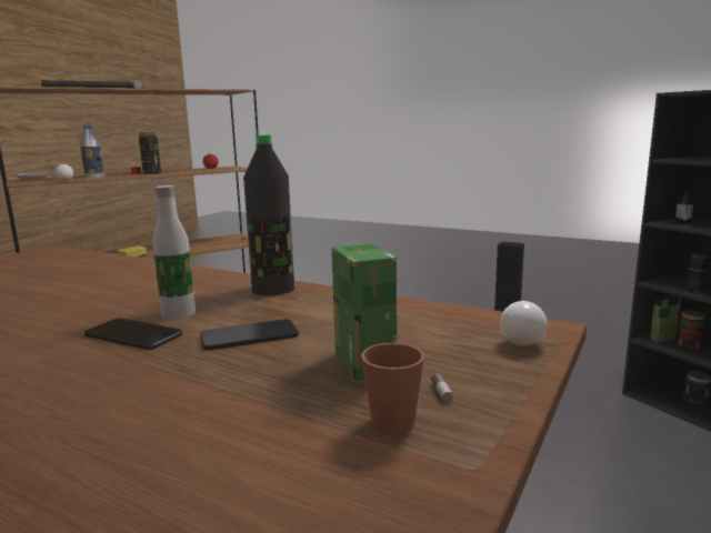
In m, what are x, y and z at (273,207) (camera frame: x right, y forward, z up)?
(-0.156, 1.033, 0.114)

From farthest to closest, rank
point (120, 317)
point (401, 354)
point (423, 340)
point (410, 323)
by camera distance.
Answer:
1. point (120, 317)
2. point (410, 323)
3. point (423, 340)
4. point (401, 354)

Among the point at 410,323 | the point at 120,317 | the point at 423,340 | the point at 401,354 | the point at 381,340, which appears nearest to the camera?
the point at 401,354

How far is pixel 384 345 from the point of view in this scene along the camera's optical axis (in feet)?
2.026

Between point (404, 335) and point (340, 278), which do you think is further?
point (404, 335)

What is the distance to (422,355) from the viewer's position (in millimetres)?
584

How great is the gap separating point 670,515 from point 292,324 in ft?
4.172

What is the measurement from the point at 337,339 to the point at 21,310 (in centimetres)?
65.7

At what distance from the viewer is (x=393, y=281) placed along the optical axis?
0.693m

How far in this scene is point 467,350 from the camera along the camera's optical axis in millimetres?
797

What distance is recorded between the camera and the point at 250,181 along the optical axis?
1.024 m

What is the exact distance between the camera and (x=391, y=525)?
45.4 cm

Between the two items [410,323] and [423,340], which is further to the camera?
[410,323]

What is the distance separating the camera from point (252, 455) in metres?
0.555

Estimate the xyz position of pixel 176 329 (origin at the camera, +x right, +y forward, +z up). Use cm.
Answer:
(-29.5, 88.5, -10.3)

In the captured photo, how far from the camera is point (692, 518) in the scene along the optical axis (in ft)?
4.808

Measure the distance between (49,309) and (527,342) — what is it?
34.19 inches

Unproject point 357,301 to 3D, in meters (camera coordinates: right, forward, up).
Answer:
(0.002, 0.683, -0.044)

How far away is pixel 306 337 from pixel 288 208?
1.005 ft

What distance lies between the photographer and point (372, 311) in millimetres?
693

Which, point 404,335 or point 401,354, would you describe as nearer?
point 401,354

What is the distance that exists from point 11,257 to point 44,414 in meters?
1.014

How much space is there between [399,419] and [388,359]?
71 mm
